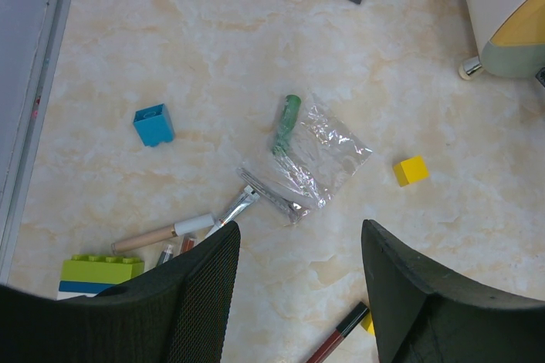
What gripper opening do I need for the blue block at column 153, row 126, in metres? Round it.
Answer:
The blue block at column 153, row 126: about 0.04 metres.
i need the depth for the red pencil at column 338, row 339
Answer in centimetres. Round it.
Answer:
33 centimetres or so.
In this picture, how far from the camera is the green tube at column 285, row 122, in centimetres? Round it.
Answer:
37 centimetres or so.
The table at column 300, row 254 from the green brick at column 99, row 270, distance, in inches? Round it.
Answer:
I'd say 8 inches.
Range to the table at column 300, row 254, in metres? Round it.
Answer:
Looks like 0.36 metres.
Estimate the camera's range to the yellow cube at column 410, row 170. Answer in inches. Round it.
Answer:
The depth is 14 inches.
